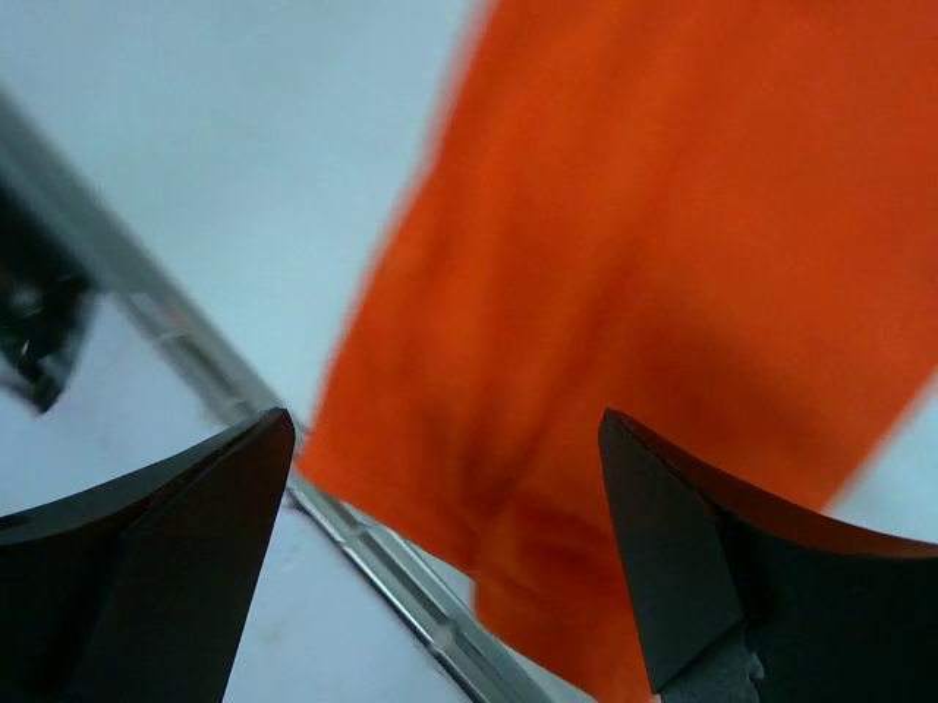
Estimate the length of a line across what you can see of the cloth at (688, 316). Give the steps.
True span ≈ 17.2 cm
Edges: (415, 194), (901, 411)
Span in the image = √((901 - 415)² + (411 - 194)²) = 532 px
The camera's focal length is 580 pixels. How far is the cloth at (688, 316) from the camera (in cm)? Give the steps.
Distance = focal length · true span / span in the image = 580 · 17.2 / 532 = 18.8 cm
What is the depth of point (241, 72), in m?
0.253
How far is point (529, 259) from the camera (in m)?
0.202
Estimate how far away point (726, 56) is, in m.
0.165
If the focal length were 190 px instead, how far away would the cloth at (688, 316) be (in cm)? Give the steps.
Distance = focal length · true span / span in the image = 190 · 17.2 / 532 = 6.1 cm
